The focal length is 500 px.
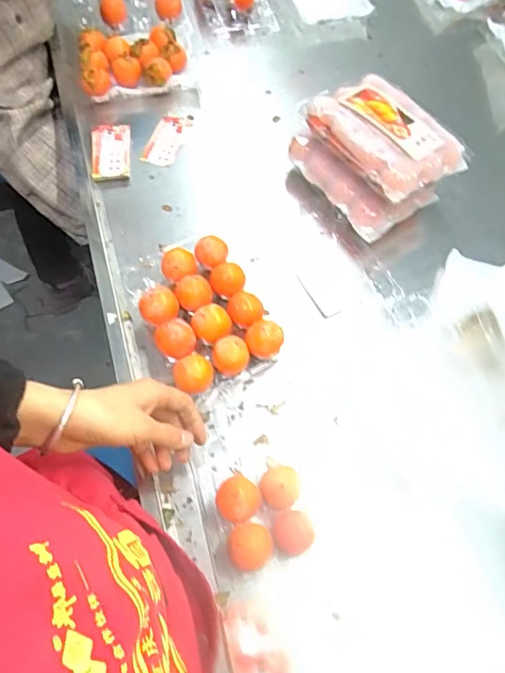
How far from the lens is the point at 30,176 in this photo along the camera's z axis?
77.7cm

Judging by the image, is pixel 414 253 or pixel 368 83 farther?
pixel 414 253

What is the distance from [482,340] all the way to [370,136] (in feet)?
0.947

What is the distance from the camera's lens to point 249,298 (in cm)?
58.9

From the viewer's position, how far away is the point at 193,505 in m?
0.528

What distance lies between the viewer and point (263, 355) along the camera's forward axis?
581mm

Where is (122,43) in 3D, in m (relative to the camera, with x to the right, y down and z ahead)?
(-0.203, -0.459, 0.783)

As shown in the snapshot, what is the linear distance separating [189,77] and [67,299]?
871 millimetres

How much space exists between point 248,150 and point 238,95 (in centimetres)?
11.8

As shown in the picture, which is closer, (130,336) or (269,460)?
(269,460)

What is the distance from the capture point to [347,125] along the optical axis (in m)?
0.639

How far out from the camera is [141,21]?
85.1 cm

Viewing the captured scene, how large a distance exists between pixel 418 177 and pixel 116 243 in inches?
15.81

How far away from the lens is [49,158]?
0.781 metres

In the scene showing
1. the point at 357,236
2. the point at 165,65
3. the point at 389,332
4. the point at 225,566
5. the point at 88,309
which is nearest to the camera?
the point at 225,566

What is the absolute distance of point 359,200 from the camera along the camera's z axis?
0.655 metres

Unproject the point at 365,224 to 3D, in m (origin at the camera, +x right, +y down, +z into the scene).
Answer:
(0.148, -0.147, 0.655)

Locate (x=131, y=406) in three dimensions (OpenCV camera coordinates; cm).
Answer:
(-10.3, 6.0, 42.6)

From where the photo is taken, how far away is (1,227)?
5.241 ft

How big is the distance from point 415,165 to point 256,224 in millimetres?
220

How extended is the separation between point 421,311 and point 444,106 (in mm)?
502

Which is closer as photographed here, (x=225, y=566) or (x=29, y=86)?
(x=225, y=566)

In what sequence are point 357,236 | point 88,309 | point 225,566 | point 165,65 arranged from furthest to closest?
point 88,309 > point 165,65 > point 357,236 > point 225,566
